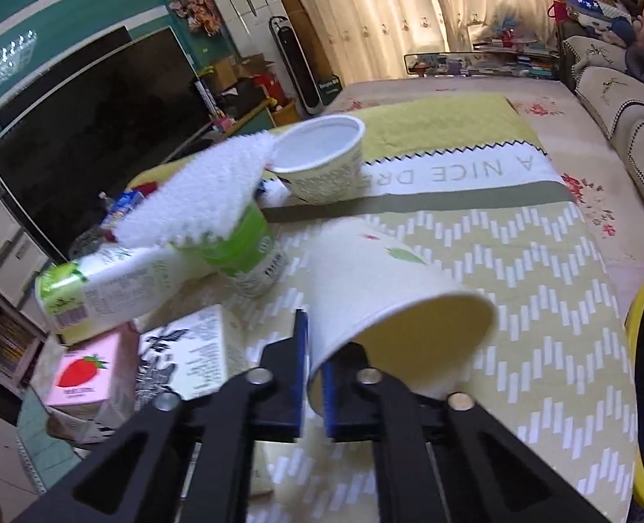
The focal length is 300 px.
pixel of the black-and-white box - (190,355)
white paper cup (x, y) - (391,288)
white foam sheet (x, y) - (204,187)
